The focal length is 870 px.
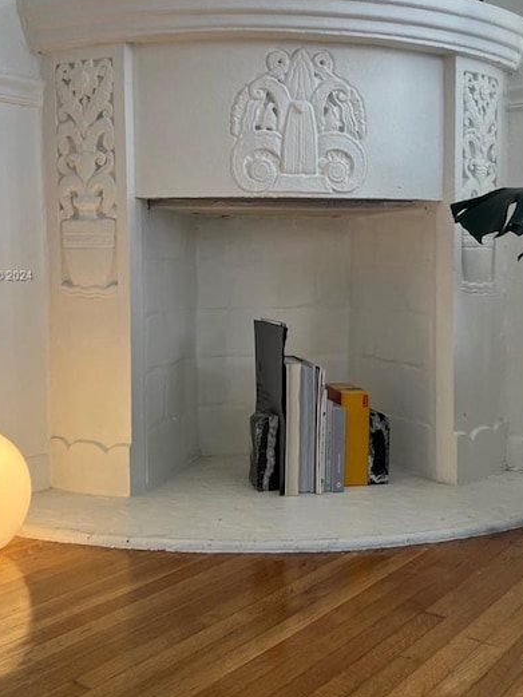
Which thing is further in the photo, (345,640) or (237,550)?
(237,550)

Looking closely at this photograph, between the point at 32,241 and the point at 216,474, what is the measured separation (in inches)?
33.7

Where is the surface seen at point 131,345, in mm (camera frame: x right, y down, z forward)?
(-341, -9, 2303)

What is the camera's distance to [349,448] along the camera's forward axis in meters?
2.48

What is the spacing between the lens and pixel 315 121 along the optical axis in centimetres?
221

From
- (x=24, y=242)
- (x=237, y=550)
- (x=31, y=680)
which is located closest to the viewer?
(x=31, y=680)

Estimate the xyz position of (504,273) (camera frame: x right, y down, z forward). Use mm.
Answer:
(724, -222, 2551)

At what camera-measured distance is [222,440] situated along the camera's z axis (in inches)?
112

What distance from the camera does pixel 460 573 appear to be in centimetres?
185

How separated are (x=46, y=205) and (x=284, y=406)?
33.6 inches

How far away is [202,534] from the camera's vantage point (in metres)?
2.06

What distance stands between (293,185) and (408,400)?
0.79 metres

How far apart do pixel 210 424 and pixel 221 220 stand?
0.66 m

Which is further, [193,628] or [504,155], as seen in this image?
[504,155]

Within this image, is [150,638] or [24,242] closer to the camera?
[150,638]

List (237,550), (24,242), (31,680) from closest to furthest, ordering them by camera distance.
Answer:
(31,680)
(237,550)
(24,242)

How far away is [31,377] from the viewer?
7.87ft

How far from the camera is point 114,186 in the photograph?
2260 mm

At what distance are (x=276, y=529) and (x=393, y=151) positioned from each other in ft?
3.36

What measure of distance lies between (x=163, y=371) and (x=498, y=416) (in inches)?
39.1

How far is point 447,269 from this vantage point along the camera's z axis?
7.87 feet

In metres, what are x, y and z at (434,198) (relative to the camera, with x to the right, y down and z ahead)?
(0.48, -0.42, 2.38)

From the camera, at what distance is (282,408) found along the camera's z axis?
238 centimetres
